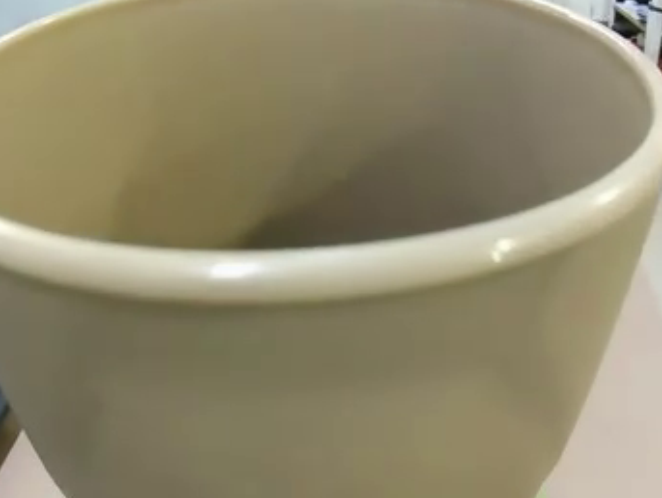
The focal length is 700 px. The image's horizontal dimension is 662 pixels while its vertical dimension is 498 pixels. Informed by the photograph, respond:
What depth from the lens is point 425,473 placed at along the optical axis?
61 millimetres

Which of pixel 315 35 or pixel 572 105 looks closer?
pixel 572 105

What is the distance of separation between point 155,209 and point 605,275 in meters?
0.078

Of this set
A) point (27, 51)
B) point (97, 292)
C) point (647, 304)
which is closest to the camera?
point (97, 292)

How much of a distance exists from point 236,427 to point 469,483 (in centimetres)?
2.6

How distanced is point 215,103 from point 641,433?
0.227 meters

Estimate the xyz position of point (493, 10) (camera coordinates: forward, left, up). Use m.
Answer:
(0.097, -0.024, 0.035)

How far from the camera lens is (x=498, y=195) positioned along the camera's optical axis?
0.106m

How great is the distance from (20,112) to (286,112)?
46 mm

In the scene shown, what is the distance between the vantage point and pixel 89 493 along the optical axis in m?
0.069

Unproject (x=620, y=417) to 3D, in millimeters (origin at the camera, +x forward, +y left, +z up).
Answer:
(266, -120, -69)

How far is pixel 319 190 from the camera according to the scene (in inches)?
4.94

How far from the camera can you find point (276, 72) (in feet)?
0.372

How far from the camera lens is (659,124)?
63 mm

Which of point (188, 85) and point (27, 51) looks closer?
point (27, 51)

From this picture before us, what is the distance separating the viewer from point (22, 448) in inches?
10.07

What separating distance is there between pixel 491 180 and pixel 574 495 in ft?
0.571

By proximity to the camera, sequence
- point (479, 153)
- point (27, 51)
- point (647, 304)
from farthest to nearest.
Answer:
1. point (647, 304)
2. point (479, 153)
3. point (27, 51)

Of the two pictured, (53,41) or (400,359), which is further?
(53,41)

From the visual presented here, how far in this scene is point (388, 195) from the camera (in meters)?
0.122

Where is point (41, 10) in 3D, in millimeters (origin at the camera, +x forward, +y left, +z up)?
(3720, 1699, 1420)

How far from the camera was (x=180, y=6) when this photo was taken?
10.4cm

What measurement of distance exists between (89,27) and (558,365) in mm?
79
